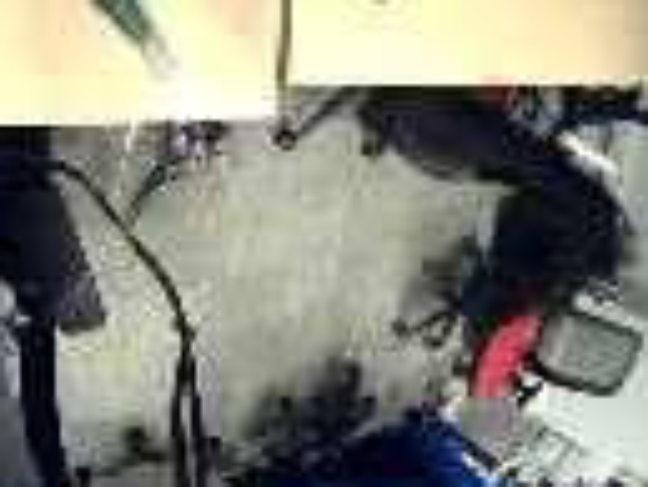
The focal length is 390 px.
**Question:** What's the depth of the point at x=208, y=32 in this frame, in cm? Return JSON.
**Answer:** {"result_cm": 22.7}

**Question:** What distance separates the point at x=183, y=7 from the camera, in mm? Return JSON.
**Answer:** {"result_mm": 211}

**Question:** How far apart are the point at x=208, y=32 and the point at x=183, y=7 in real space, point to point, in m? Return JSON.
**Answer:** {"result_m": 0.025}

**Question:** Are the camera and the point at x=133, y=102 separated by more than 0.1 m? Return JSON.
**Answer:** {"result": true}

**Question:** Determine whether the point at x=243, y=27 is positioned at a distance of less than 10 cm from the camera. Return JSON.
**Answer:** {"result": false}

